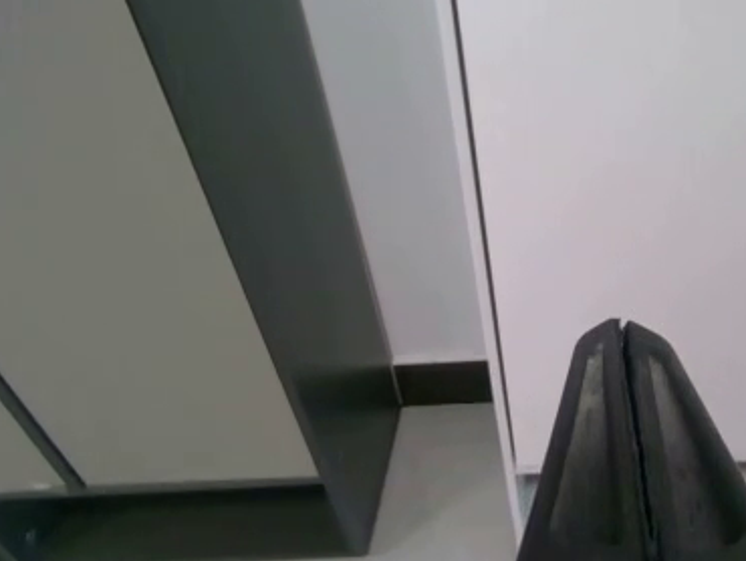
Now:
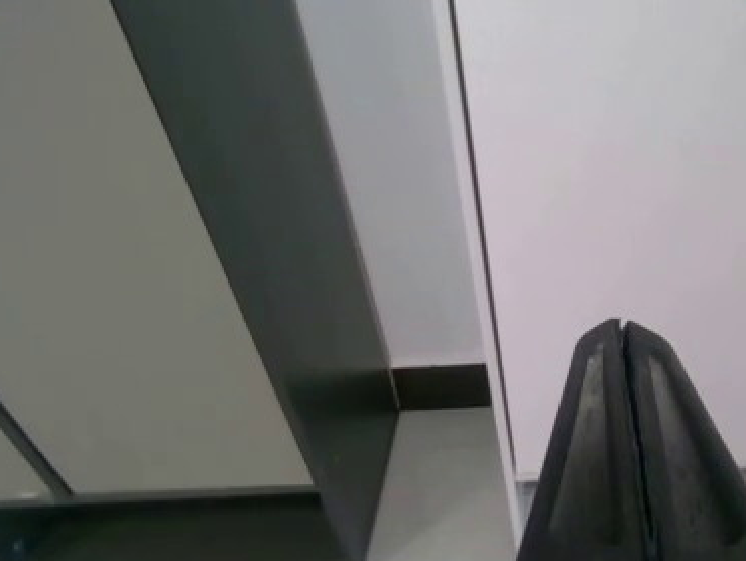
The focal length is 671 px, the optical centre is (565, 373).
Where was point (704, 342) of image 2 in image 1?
[698, 338]
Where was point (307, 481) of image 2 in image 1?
[312, 473]
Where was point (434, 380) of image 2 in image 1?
[435, 376]
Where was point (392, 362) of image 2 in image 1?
[394, 358]
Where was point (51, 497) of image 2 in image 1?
[64, 488]
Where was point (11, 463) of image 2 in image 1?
[25, 455]
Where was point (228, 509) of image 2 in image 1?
[235, 501]
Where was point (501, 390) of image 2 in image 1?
[501, 384]
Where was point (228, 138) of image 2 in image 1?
[239, 140]
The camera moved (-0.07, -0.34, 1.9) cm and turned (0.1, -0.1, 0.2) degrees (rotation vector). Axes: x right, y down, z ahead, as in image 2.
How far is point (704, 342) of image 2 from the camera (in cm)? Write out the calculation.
Match in image 1: (698, 338)
Lens distortion: small
Without the rotation = (698, 338) rotated by (-0.1, 0.1, -0.2) degrees = (699, 339)
Disparity in x = 699 − 704 = -5 px, too small to triangulate
Depth by eye ≈ 55.3 cm
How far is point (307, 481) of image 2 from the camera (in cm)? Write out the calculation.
Match in image 1: (312, 473)
Lens distortion: small
Without the rotation = (312, 473) rotated by (-0.1, 0.1, -0.2) degrees = (314, 475)
Disparity in x = 314 − 307 = 7 px, too small to triangulate
Depth by eye ≈ 64.2 cm
